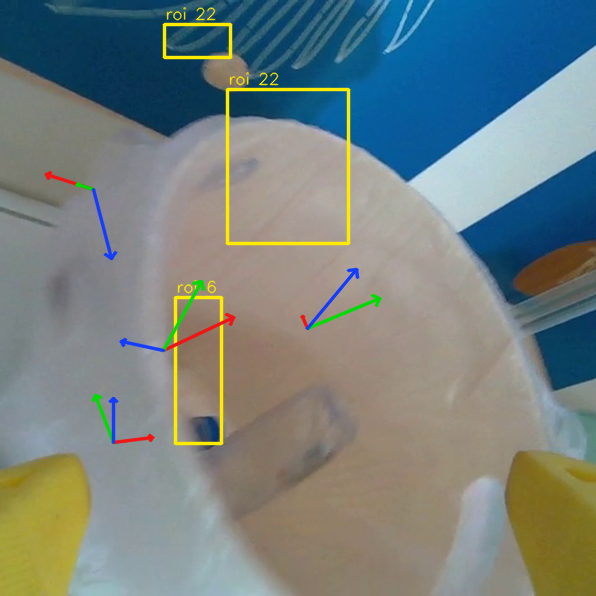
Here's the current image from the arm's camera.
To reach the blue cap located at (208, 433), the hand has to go left.
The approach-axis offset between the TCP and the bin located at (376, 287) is 25.1 cm.
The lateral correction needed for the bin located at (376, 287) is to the right.
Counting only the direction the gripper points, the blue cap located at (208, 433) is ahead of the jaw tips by 28.7 cm.
